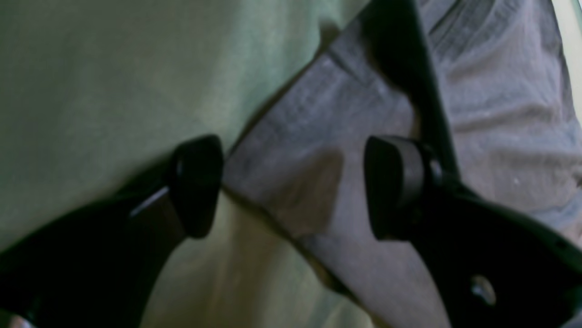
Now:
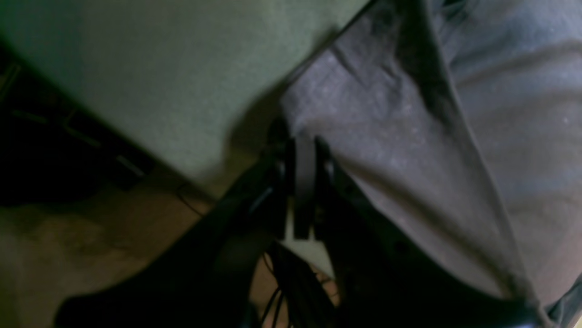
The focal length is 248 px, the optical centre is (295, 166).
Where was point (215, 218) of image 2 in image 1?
on the gripper
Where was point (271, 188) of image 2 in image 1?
on the gripper
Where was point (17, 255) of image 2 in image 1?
out of view
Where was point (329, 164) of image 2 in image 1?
on the gripper
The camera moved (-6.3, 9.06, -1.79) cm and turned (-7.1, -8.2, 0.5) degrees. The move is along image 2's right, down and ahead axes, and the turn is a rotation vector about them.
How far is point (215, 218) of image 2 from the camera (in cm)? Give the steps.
In image 1: it moves with the camera, so can't triangulate
Estimated depth ≈ 7.0 cm
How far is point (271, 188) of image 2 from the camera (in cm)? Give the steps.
In image 1: it moves with the camera, so can't triangulate
Estimated depth ≈ 8.9 cm
